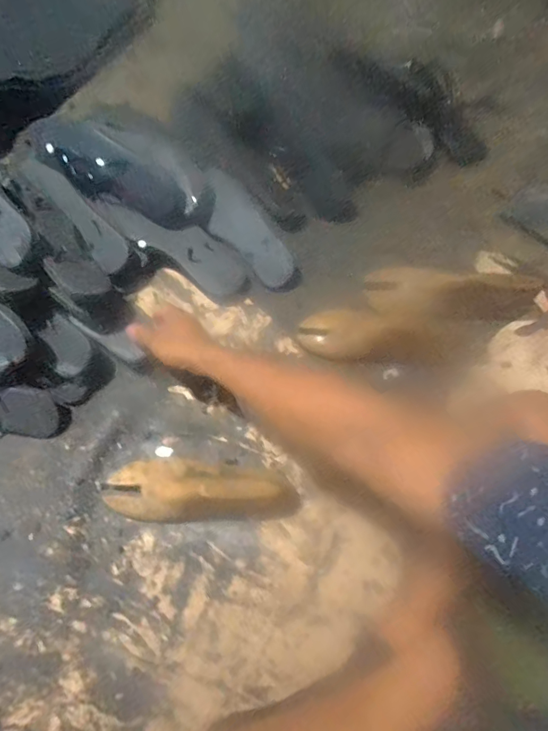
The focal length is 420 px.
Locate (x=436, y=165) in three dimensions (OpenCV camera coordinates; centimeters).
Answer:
(26.8, -32.9, 69.4)

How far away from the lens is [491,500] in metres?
0.25

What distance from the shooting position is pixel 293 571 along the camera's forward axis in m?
0.54

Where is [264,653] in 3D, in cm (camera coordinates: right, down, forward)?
(-1.1, 34.8, 51.1)

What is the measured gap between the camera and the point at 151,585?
0.54m

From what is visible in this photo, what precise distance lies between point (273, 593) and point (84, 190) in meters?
0.64

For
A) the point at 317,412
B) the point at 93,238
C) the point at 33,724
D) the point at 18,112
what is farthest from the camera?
the point at 18,112

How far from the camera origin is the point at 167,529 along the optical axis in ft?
1.86

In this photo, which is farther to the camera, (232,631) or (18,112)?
(18,112)

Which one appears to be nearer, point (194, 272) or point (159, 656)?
point (159, 656)

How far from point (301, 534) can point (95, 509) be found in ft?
0.92

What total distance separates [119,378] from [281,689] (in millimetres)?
450

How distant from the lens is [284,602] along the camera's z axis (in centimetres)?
53.1

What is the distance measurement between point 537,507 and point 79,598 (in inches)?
21.18

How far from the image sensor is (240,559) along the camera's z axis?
54.8 centimetres

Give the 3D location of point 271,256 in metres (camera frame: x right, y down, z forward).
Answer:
(-0.004, -0.172, 0.664)

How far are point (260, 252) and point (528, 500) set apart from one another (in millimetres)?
526

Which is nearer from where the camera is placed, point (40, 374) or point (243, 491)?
point (243, 491)

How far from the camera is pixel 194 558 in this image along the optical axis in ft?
1.80

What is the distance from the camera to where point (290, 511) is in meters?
0.57

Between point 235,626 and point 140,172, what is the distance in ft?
2.15

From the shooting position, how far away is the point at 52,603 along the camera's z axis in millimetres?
525

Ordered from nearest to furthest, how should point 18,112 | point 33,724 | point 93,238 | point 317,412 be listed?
point 317,412 < point 33,724 < point 93,238 < point 18,112
